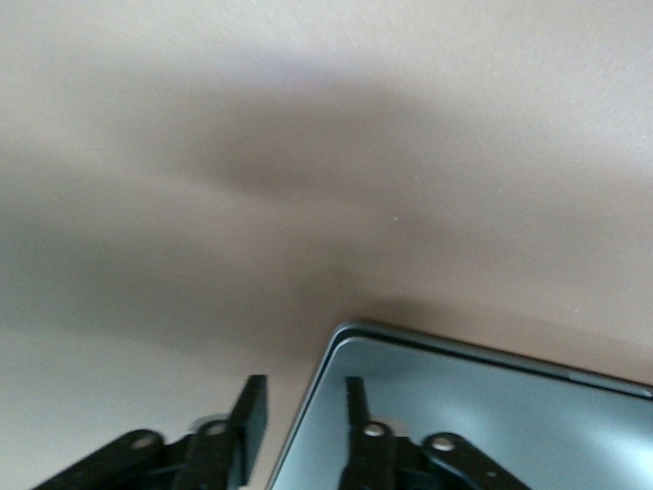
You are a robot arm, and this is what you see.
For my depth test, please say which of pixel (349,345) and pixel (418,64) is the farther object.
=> Pixel (349,345)
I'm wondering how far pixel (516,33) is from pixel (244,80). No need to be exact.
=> Approx. 0.10 m
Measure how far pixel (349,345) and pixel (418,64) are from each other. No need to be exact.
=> Approx. 0.12 m
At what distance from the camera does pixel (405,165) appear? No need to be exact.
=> Approx. 0.16 m
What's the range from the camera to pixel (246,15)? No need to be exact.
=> Approx. 0.13 m
